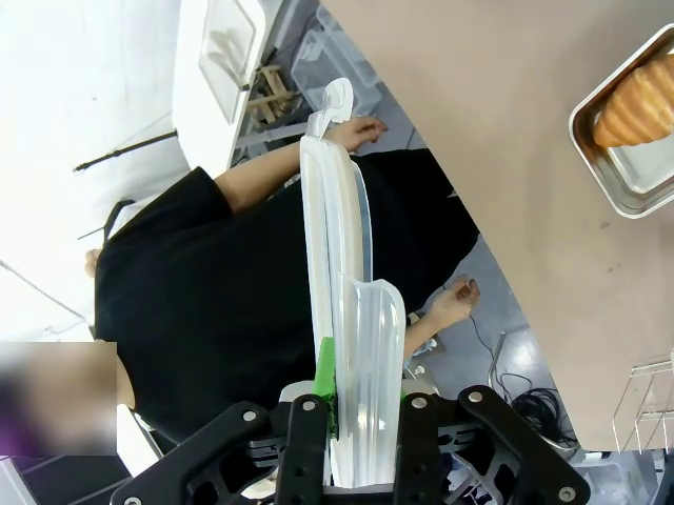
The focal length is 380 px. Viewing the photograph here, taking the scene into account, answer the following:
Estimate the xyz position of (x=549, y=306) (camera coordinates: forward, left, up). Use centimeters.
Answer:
(48.8, -30.4, -7.7)

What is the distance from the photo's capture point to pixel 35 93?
1.53m

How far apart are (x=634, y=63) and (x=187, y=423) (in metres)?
0.77

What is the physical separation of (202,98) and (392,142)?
1.04 meters

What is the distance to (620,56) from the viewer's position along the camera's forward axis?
27.6 centimetres

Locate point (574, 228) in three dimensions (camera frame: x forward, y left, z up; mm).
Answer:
(413, -295, 30)

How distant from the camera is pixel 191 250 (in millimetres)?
601

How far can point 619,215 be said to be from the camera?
1.161ft

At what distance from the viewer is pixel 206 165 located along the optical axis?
1.53 metres

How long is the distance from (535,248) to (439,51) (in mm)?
302

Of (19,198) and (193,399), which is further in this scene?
(19,198)

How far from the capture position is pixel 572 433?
5.143 feet

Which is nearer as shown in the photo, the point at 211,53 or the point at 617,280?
the point at 617,280

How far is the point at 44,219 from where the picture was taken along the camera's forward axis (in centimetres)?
246.3

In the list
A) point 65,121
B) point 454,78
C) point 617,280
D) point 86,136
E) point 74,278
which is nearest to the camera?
point 617,280

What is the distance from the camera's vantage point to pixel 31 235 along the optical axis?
2486 mm

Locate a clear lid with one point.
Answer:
[335, 242]

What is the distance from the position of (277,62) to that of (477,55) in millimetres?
2152
